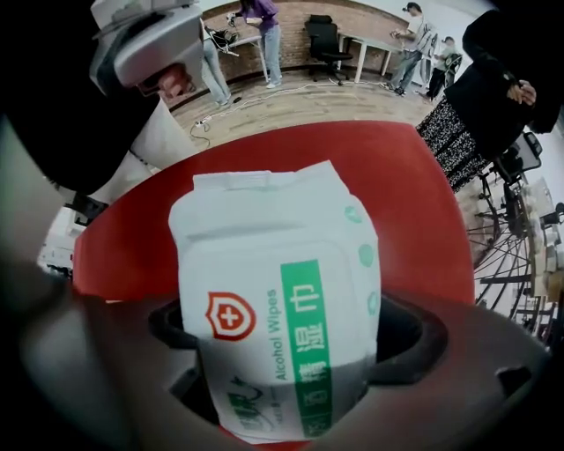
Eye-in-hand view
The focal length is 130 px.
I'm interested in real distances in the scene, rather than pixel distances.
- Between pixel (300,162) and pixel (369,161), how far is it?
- About 8 centimeters apart.
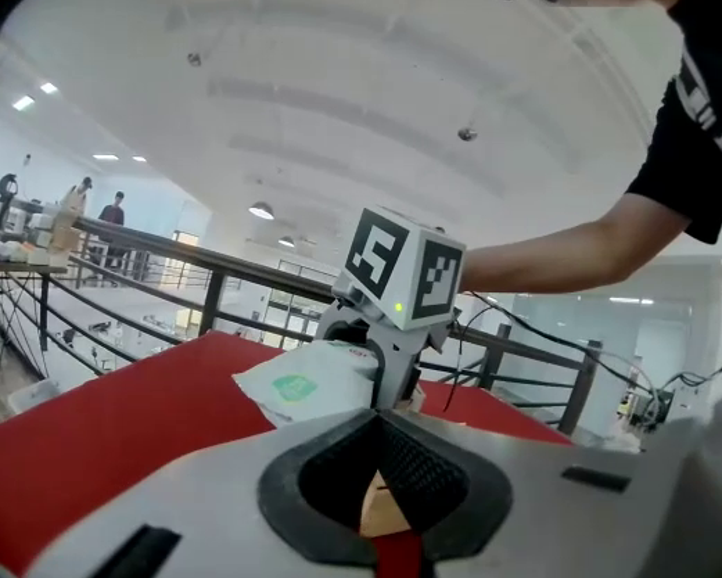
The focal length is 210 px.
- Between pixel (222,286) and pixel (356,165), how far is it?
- About 409 centimeters apart.
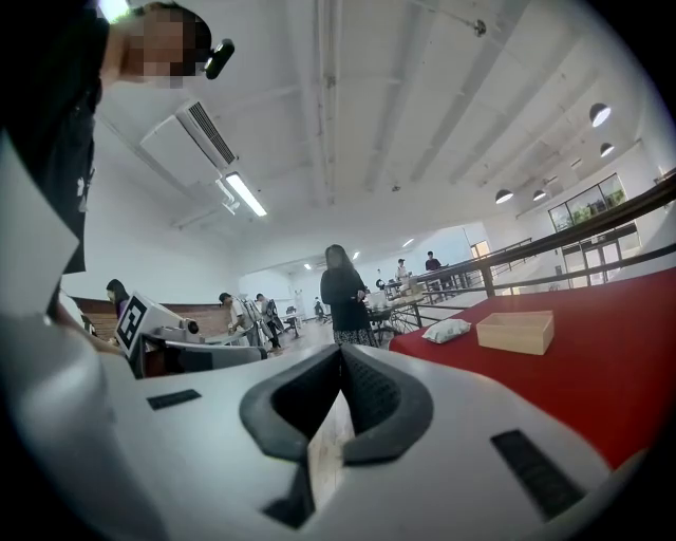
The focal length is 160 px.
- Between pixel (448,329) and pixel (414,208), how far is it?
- About 469 centimeters apart.
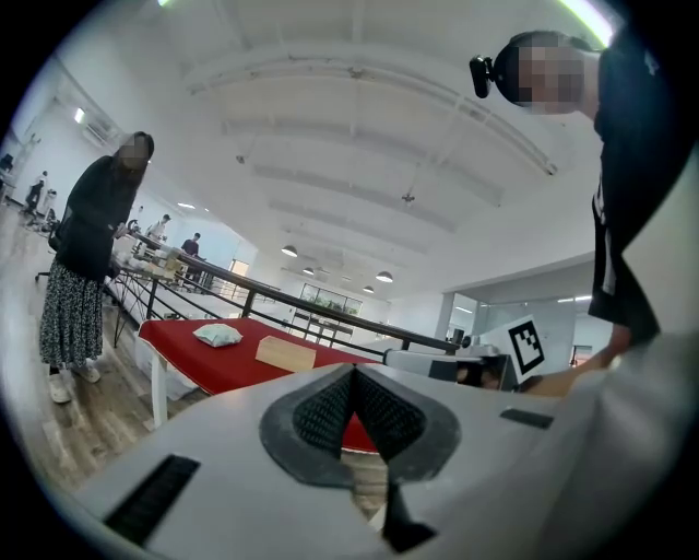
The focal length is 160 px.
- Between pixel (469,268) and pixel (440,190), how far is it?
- About 174 centimeters apart.
